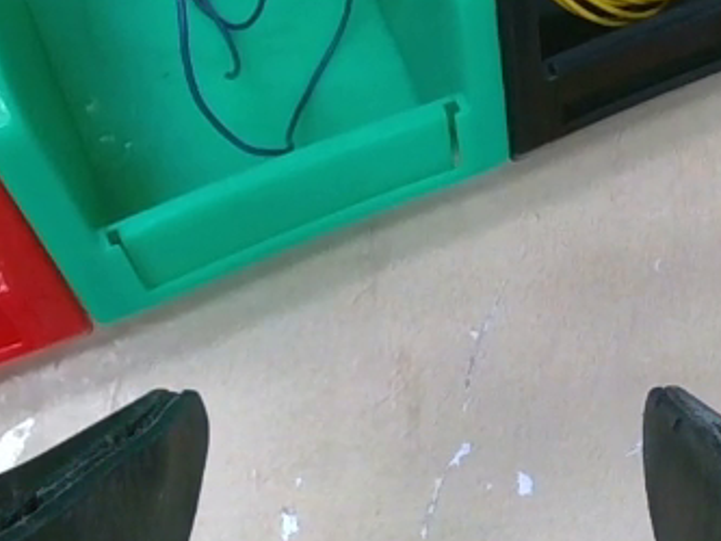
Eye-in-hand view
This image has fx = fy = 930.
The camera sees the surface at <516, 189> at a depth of 0.292 m.
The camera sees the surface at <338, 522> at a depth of 0.278 m.
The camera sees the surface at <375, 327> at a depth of 0.285 m.
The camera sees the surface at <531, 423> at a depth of 0.284 m.
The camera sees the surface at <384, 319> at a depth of 0.285 m.
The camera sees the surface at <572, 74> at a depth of 0.248 m.
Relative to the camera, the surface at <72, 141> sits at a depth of 0.260 m.
